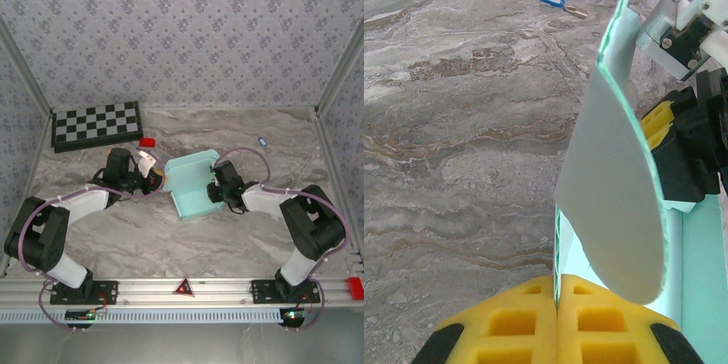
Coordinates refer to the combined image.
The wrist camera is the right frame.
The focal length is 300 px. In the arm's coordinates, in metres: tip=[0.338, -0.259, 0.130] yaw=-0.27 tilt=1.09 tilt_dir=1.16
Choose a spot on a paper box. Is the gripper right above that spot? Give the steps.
Paper box: pixel (699, 288)
Going straight down, the gripper lands at: (508, 344)
Offset right in the picture ~ 0.136 m
Offset up in the picture ~ 0.040 m
Picture right, in the arm's axes = (cos(yaw), sin(yaw)) = (cos(-0.27), sin(-0.27)) = (0.964, -0.267)
Picture up, in the arm's axes = (-sin(yaw), cos(yaw)) = (0.267, 0.964)
Move = offset right * picture right + offset up * picture up = 0.136 * (0.964, -0.267) + 0.040 * (0.267, 0.964) = (0.142, 0.002) m
New position = tip + move = (0.338, -0.259) + (0.142, 0.002) = (0.480, -0.257) m
Length of the move = sqrt(0.142**2 + 0.002**2) = 0.142 m
Lined up (within 0.02 m)? 0.142 >= 0.02, so no
